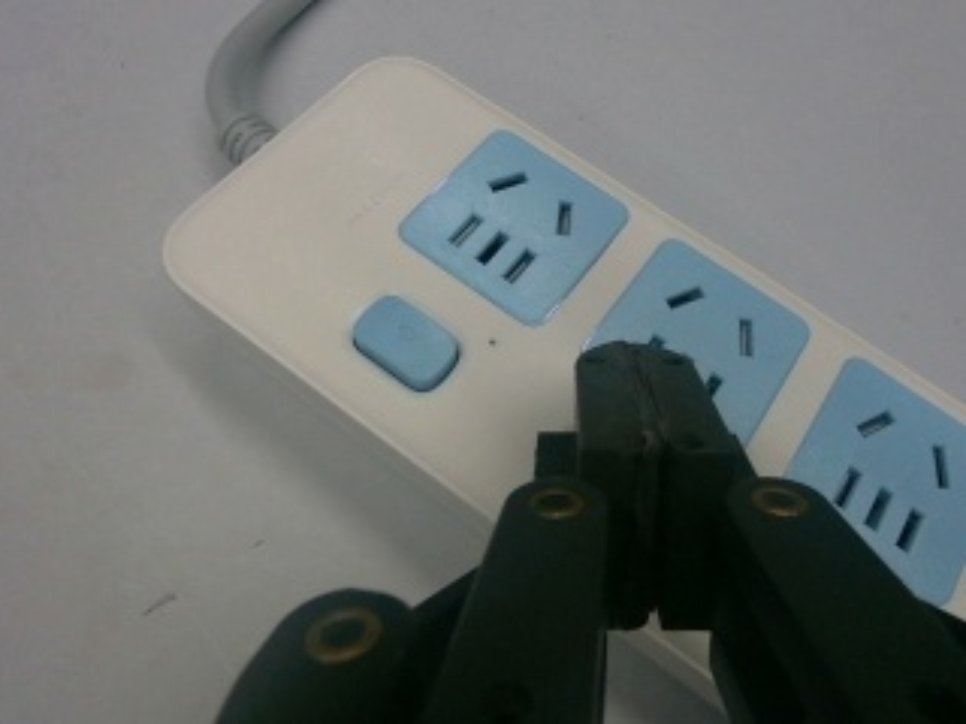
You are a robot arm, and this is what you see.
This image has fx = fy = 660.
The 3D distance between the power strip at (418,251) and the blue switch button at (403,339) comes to 19 mm.
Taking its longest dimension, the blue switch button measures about 19 mm.
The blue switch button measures 12 mm across.
